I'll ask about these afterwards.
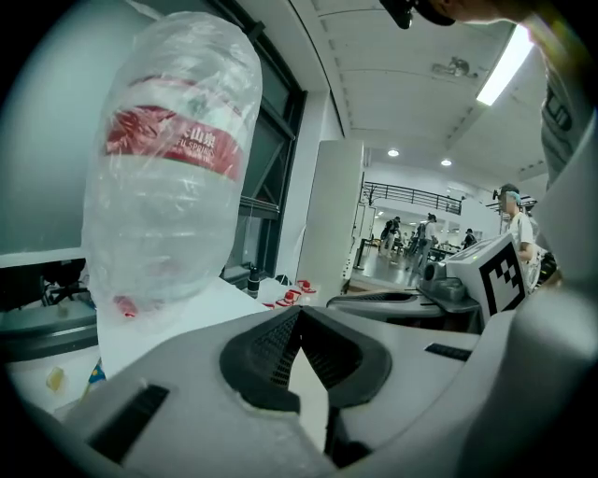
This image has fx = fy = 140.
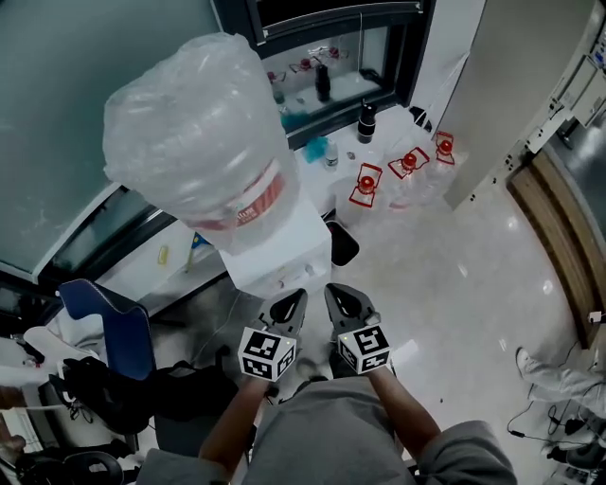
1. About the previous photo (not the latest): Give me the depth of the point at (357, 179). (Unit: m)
The point at (357, 179) sits 1.11 metres from the camera.
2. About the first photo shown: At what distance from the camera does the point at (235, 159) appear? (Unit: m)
The estimated depth of the point at (235, 159) from the camera is 0.19 metres.
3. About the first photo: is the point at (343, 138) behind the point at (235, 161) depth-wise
yep
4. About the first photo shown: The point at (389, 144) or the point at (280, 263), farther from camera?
Comparing the point at (280, 263) and the point at (389, 144), the more distant object is the point at (389, 144).
